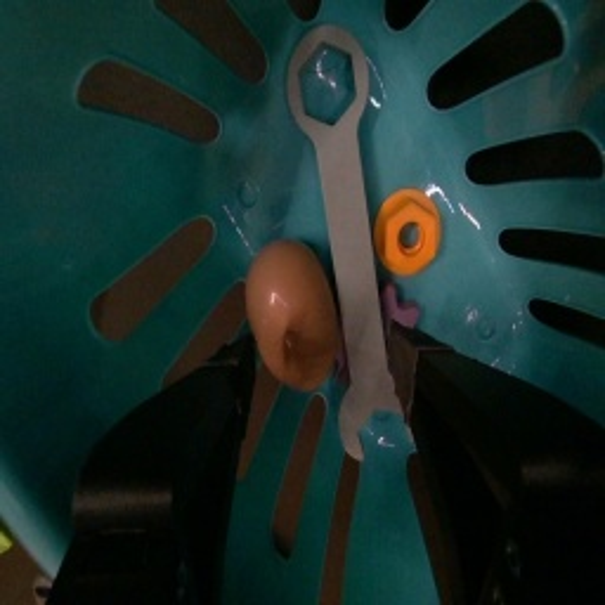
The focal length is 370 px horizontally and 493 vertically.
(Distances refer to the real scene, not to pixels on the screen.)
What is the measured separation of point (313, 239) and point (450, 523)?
117 mm

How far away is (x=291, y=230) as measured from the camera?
0.19 metres

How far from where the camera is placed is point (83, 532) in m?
0.07

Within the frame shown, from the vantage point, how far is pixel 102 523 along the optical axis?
7.0cm

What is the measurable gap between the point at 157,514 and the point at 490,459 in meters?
0.07

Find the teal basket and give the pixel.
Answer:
[140,190]

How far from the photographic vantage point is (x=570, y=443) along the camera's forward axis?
72 millimetres

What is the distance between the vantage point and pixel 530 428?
7.5cm

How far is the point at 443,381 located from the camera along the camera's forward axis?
100 mm

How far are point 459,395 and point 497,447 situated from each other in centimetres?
1.5

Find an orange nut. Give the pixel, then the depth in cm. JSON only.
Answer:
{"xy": [407, 237], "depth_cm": 18.2}

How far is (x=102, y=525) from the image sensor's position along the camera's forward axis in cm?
7.0

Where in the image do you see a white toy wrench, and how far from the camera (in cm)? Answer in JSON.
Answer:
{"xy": [350, 237], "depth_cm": 17.6}

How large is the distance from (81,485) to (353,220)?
0.13 meters

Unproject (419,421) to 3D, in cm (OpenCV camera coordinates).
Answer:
(3.7, 3.0, 12.1)

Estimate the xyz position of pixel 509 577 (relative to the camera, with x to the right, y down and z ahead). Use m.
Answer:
(0.042, 0.043, 0.076)

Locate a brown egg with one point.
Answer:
[289, 313]

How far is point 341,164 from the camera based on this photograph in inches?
6.66

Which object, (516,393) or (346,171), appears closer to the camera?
(516,393)
